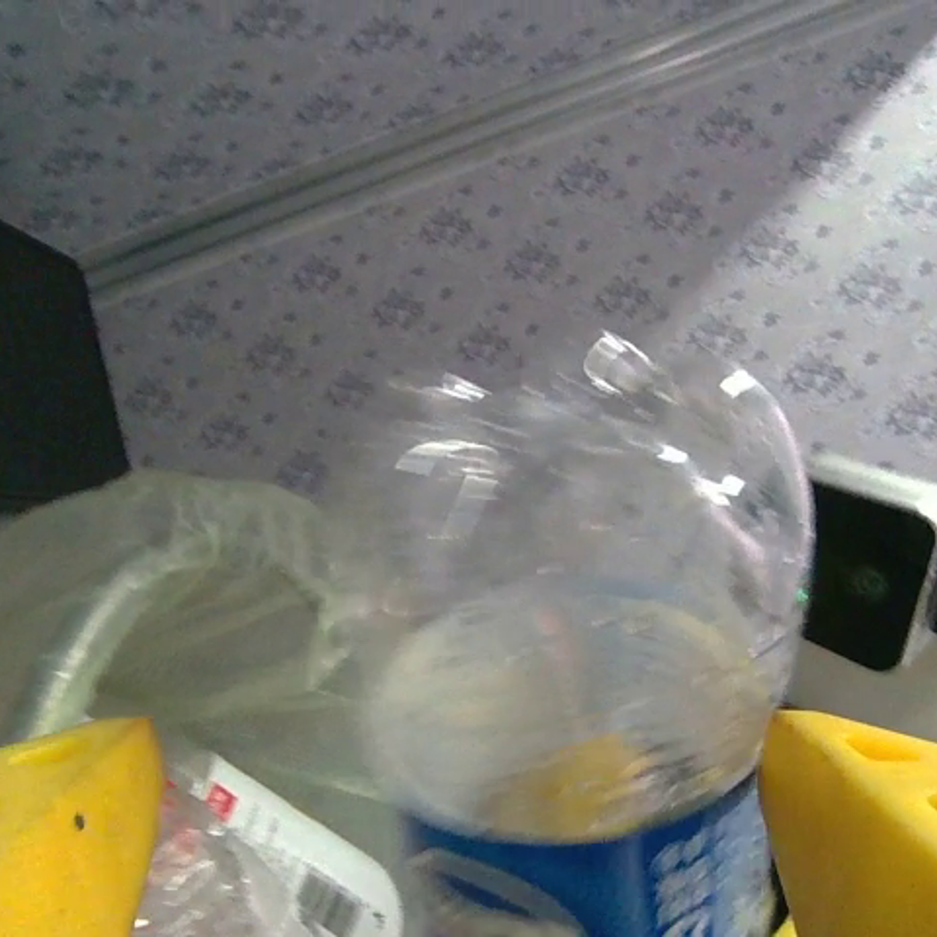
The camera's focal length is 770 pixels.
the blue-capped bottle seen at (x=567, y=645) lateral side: Right
